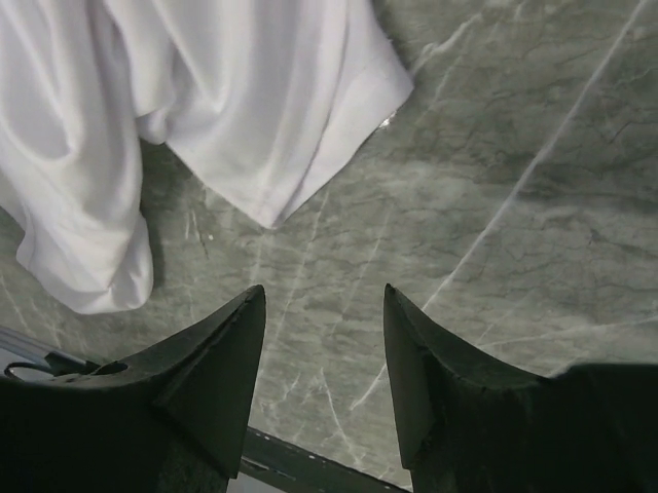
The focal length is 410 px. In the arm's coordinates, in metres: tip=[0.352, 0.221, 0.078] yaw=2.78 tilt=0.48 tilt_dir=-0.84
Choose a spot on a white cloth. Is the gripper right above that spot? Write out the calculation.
White cloth: at (263, 91)
Spot straight below the gripper: (383, 207)
Error right in the picture ≈ -0.046 m
Error up in the picture ≈ 0.055 m
Picture right, in the arm's axes = (cos(yaw), sin(yaw)) = (cos(2.78), sin(2.78)) = (-0.935, 0.354)
Picture up, in the arm's axes = (-sin(yaw), cos(yaw)) = (-0.354, -0.935)
Move = error right * picture right + error up * picture up = -0.046 * (-0.935, 0.354) + 0.055 * (-0.354, -0.935) = (0.024, -0.068) m
Goal = tip + move = (0.352, 0.221) + (0.024, -0.068) = (0.376, 0.153) m
Distance to move = sqrt(0.024^2 + (-0.068)^2) = 0.072 m
Lined up (within 0.02 m)? 0.072 >= 0.02, so no
